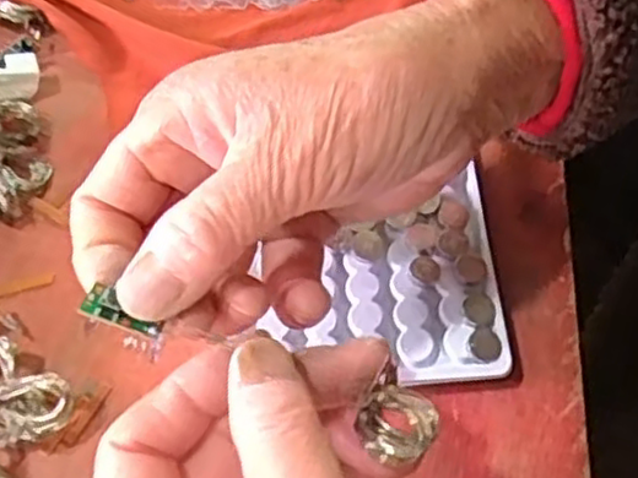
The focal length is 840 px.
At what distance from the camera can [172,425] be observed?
21.5cm

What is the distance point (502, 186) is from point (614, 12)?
105mm

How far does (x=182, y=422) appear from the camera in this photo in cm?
21.6

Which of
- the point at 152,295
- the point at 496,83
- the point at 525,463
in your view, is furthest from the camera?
the point at 525,463

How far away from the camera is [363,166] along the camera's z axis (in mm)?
220

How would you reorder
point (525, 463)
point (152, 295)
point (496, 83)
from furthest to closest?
point (525, 463)
point (496, 83)
point (152, 295)

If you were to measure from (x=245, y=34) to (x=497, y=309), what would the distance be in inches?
6.95

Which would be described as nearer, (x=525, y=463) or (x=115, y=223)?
(x=115, y=223)

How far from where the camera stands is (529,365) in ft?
0.97

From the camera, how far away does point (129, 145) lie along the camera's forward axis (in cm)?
23.8

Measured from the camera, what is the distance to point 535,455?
280 mm

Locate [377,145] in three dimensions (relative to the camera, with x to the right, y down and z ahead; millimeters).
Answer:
(15, -25, 220)

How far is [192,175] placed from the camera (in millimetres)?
245

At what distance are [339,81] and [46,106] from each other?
0.651 feet

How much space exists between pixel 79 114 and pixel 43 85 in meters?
0.03

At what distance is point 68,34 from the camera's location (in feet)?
1.26

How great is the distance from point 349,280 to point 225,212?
10.0 cm

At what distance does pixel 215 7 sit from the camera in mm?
392

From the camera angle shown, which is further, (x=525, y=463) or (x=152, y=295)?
(x=525, y=463)

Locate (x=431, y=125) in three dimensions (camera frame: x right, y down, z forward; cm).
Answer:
(3.1, -3.1, 22.6)

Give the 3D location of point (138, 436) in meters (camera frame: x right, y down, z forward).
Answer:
(-0.044, 0.047, 0.213)

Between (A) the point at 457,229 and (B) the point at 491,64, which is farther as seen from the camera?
(A) the point at 457,229

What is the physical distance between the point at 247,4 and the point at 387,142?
198 mm
